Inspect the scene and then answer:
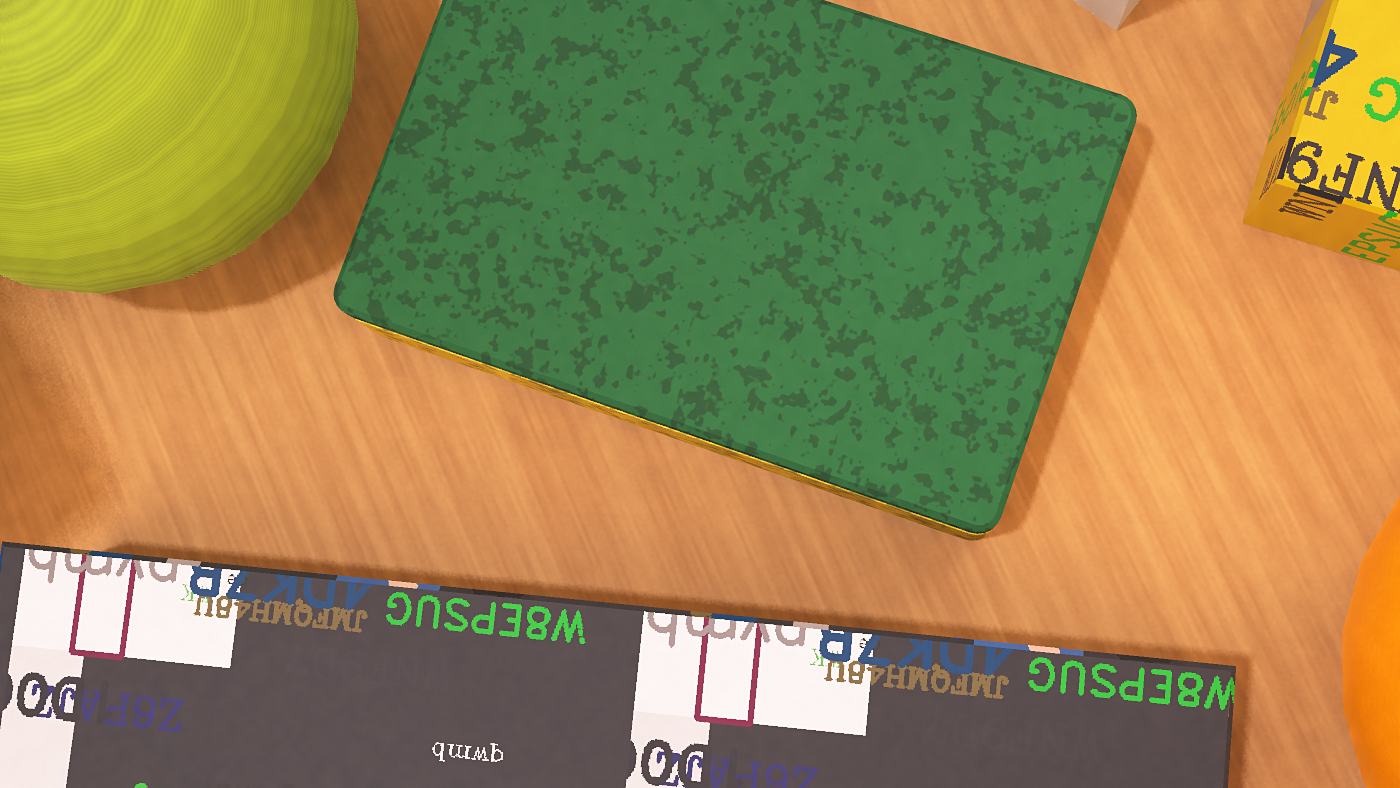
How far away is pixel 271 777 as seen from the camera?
0.993 feet

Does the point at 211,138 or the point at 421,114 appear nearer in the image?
the point at 211,138

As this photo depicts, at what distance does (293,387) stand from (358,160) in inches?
1.62

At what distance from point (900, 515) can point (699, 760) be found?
5.8 centimetres

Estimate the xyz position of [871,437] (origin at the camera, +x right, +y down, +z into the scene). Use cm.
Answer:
(2.7, 0.7, 31.4)

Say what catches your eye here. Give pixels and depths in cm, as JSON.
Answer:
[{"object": "sponge", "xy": [747, 232], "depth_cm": 31.9}]

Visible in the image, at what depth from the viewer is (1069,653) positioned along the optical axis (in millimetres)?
295

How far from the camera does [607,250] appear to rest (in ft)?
1.05

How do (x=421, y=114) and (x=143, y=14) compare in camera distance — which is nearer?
(x=143, y=14)

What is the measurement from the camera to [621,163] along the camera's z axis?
1.058 ft

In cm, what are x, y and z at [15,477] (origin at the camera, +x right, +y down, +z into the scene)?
(-11.9, 1.4, 35.2)

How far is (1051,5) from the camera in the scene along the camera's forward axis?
34.7 centimetres

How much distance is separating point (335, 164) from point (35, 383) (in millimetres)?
65

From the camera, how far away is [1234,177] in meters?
0.34

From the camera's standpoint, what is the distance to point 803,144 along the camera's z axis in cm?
32.0

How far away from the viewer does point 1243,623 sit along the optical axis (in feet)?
1.09

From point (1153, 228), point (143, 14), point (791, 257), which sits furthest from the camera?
point (1153, 228)

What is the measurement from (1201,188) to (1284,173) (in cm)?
3.1
